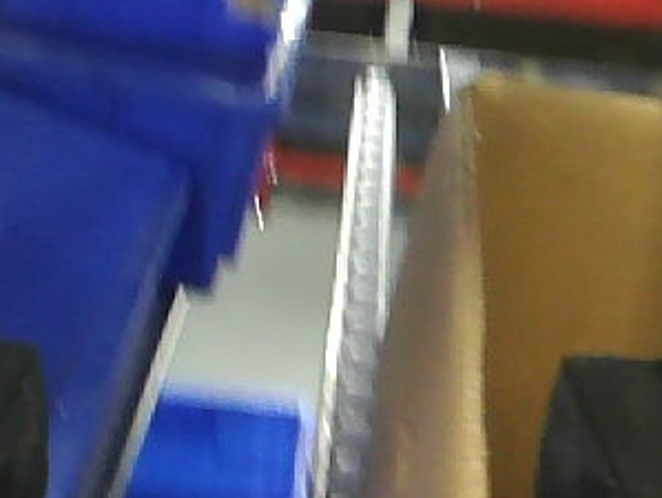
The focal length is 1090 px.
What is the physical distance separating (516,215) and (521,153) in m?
0.029

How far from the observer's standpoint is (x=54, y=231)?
25.52 inches

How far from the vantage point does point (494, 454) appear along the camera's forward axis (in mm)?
552

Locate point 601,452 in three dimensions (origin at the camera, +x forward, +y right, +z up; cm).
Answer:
(10.5, 2.5, -1.9)

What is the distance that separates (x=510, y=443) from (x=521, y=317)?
0.078 m

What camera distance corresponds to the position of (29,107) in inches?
24.45

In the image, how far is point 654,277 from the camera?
1.576 feet

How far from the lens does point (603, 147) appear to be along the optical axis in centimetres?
45.6

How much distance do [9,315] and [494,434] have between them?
280 millimetres

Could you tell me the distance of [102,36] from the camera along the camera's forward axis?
1054 millimetres

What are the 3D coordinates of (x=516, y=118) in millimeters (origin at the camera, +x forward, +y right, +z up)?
(452, 76, 54)

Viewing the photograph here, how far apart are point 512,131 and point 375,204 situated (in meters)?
0.372

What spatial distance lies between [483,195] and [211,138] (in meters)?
0.224

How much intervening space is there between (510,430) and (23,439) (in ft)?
1.479

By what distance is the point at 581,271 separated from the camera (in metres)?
0.482

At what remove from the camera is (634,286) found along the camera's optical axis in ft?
1.584

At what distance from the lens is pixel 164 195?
0.642 meters

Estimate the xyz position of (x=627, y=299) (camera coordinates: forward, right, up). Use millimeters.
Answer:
(485, 128, -22)
